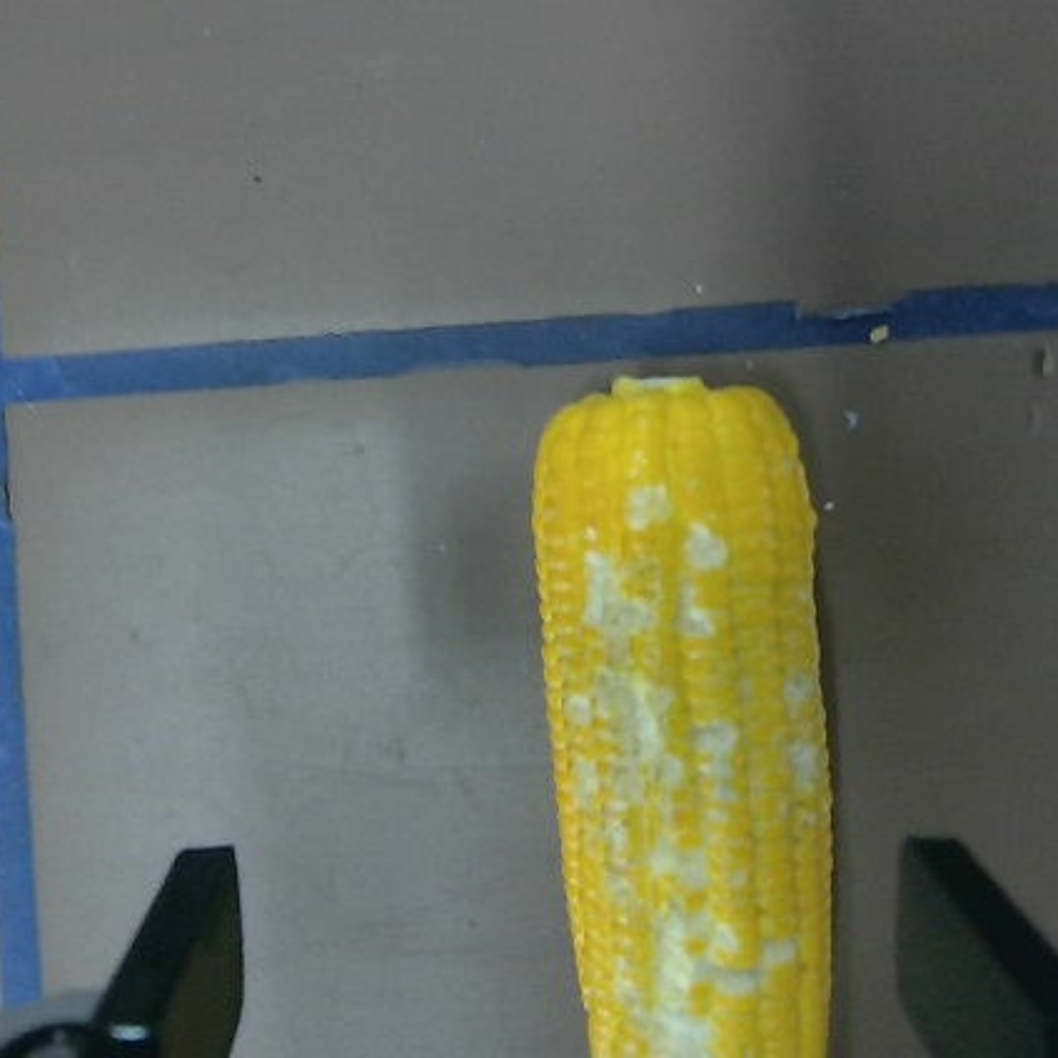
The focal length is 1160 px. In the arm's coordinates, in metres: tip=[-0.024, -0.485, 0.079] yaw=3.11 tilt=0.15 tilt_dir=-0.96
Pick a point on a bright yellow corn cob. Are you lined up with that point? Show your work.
Bright yellow corn cob: at (672, 490)
Going straight down, the gripper lands at: (567, 783)
Offset right in the image: about 0.019 m
Offset up in the image: about 0.054 m
Image right, in the arm's axes = (cos(yaw), sin(yaw)) = (cos(3.11), sin(3.11)) = (-1.000, 0.032)
Image up, in the arm's axes = (-sin(yaw), cos(yaw)) = (-0.032, -1.000)
Move = offset right * image right + offset up * image up = 0.019 * (-1.000, 0.032) + 0.054 * (-0.032, -1.000) = (-0.021, -0.053) m
Target = tip + move = (-0.024, -0.485) + (-0.021, -0.053) = (-0.045, -0.538) m
Length of the move = sqrt((-0.021)^2 + (-0.053)^2) = 0.057 m
Lined up (within 0.02 m)? 0.057 >= 0.02, so no
